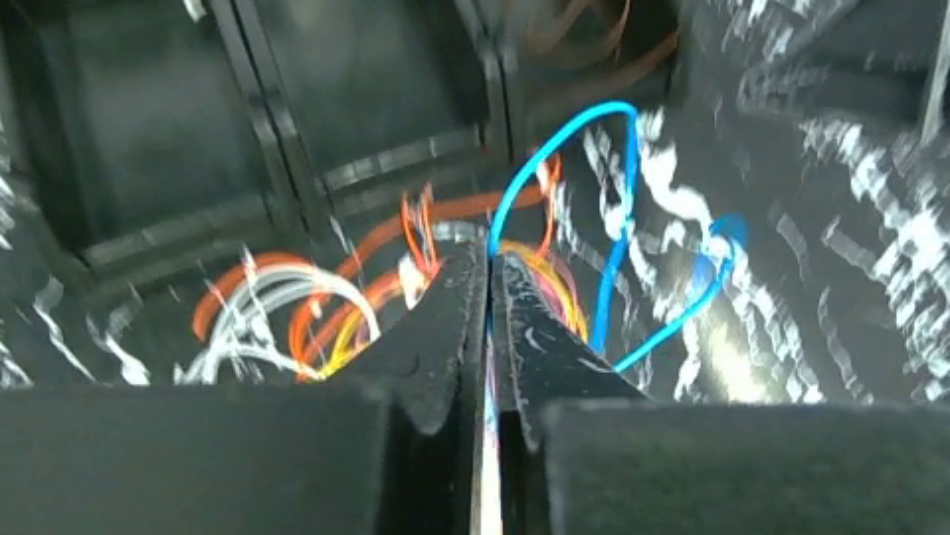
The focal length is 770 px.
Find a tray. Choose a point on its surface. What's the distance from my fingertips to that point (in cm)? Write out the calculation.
Where the fingertips would meet: at (495, 270), depth ≈ 14.9 cm
Tray: at (149, 157), depth ≈ 43.9 cm
Forward = object depth − fingertip depth = 43.9 − 14.9 = 29.0 cm
Right of the fingertips ≈ -20.1 cm
Down from the fingertips ≈ -2.6 cm
Distance = √(forward² + right² + down²) = √(29.0² + (-20.1)² + (-2.6)²) = 35.4 cm
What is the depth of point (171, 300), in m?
0.418
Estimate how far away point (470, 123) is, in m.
0.465
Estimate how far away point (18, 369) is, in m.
0.395
